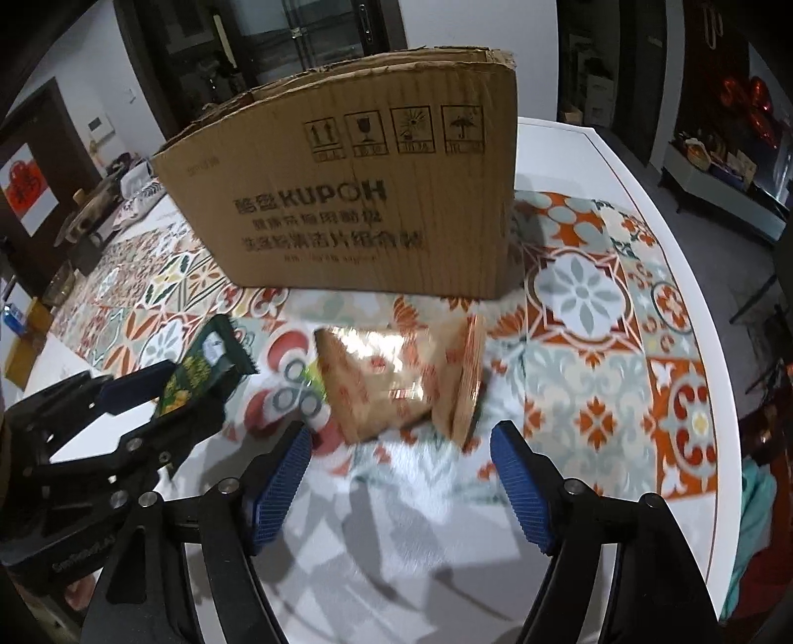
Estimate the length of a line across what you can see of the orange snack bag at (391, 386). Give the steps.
Physical size ≈ 8.1 cm
Endpoints: (325, 392), (480, 380)
Size in pixels = √((480 - 325)² + (392 - 380)²) = 155 px
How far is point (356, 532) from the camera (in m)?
0.138
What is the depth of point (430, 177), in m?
0.128
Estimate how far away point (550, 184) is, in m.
0.276
